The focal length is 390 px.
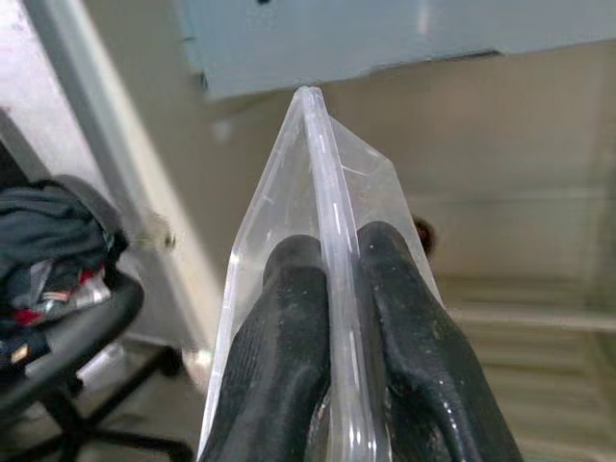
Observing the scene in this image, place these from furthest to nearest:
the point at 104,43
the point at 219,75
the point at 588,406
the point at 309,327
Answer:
the point at 588,406, the point at 219,75, the point at 104,43, the point at 309,327

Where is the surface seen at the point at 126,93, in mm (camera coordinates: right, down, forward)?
(-118, -88, 253)

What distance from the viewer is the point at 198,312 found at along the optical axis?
0.320 m

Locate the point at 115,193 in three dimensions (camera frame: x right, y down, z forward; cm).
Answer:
(-13.4, -2.4, 27.2)

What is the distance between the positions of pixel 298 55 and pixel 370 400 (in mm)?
258

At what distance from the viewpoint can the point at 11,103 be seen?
906 millimetres

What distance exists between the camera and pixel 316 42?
26.4 centimetres

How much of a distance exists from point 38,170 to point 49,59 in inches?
35.67

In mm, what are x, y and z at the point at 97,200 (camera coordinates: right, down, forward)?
(-454, -59, 838)

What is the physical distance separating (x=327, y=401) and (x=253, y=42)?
10.73 inches

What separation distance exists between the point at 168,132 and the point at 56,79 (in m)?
0.074

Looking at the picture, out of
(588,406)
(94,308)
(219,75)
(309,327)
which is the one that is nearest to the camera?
(309,327)

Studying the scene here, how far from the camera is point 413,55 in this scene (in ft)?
0.815

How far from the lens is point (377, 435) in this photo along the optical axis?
61mm

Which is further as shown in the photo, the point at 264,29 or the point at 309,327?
the point at 264,29

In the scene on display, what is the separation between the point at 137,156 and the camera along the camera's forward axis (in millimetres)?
263

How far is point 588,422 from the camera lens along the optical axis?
382 millimetres

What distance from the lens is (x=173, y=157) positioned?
0.953ft

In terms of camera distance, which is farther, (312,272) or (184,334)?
(184,334)

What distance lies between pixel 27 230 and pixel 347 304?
0.897m

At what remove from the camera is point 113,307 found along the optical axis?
2.569 ft

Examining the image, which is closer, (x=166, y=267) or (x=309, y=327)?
(x=309, y=327)
